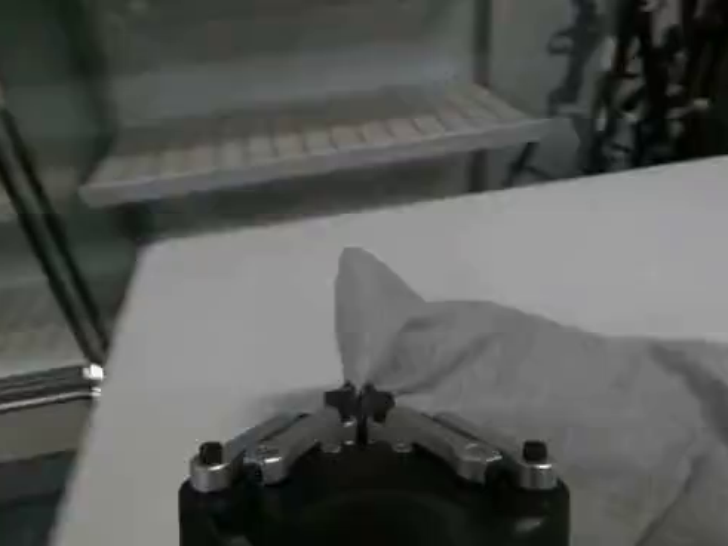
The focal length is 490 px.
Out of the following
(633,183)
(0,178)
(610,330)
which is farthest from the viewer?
(0,178)

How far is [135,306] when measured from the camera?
0.434 m

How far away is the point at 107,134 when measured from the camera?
3.374ft

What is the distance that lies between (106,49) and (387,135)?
0.659 meters

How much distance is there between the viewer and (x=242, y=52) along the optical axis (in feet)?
3.610

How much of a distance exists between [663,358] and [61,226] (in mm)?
857

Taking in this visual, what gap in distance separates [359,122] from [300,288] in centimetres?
64.8

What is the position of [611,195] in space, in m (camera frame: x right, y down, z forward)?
(0.271, -0.086, 0.561)

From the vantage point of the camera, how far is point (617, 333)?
1.250 feet

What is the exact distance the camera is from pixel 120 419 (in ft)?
1.093

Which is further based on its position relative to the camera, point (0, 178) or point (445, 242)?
point (0, 178)

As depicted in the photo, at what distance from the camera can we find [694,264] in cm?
44.8

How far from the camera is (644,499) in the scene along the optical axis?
0.236m

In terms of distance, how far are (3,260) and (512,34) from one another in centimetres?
135.8

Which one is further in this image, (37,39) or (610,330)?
(37,39)

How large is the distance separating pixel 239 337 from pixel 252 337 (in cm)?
1.1

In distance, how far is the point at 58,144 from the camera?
87.0 cm

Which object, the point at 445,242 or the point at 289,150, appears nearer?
the point at 445,242

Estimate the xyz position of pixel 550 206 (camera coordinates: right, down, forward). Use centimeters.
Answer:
(20.0, -7.1, 54.5)

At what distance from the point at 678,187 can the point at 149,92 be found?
1053 millimetres

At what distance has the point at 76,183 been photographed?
899 millimetres

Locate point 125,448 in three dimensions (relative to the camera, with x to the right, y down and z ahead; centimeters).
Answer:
(-16.0, 11.8, 31.3)

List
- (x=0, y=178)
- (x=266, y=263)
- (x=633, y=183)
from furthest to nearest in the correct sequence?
(x=0, y=178)
(x=633, y=183)
(x=266, y=263)
